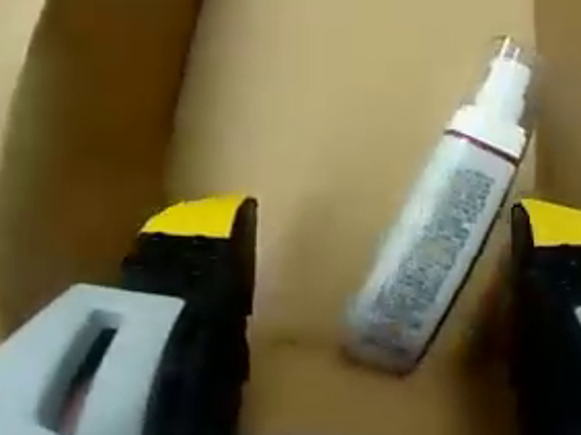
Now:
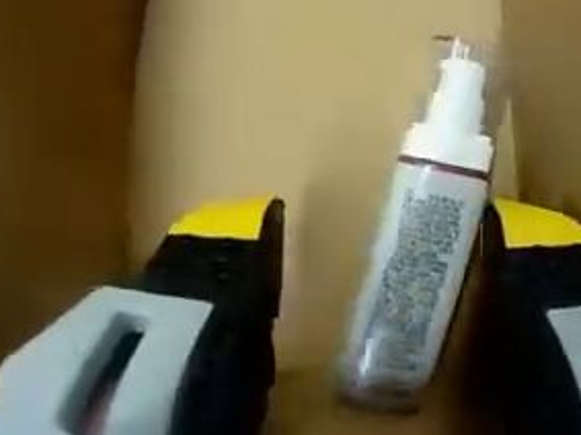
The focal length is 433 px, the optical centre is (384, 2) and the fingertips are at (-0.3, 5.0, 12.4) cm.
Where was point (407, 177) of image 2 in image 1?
[449, 149]
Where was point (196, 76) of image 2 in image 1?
[251, 55]
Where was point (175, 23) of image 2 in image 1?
[235, 4]
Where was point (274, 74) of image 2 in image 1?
[325, 60]
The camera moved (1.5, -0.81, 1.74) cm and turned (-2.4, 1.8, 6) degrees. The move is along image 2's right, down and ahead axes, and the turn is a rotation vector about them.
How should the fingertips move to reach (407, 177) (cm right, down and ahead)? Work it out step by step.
Same point in image 1: (449, 149)
Lens distortion: small
With the camera's turn undone = (449, 149) rotated by (2.4, -1.8, -6) degrees = (448, 122)
Shift in y = 122 - 177 = -55 px
Pixels from centre = 122 - 2 = 120 px
Depth = (focal length * move down - pixels from centre * move ahead) / shift = (433 * (-0.81) - 120 * 1.74) / (-55) = (-350.73 - 208.8) / (-55) = -559.53 / (-55) = 10.2 cm
Right of the camera ≈ 0.6 cm
Down from the camera ≈ 4.4 cm
From the fingertips = (right, down, depth) - fingertips = (0.6, 4.4, 10.2) - (-0.3, 5.0, 12.4) = (0.9, -0.6, -2.2) cm
Would closing now pinch that exact spot? yes
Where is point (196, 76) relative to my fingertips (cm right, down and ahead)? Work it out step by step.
Same point in image 1: (251, 55)
Lens distortion: too large to triangulate
Depth ≈ 15.4 cm
Right of the camera ≈ -7.3 cm
Down from the camera ≈ 2.9 cm
From the fingertips = (right, down, depth) - fingertips = (-7.3, 2.9, 15.4) - (-0.3, 5.0, 12.4) = (-7.0, -2.1, 3.0) cm
Would closing now pinch that exact spot? no
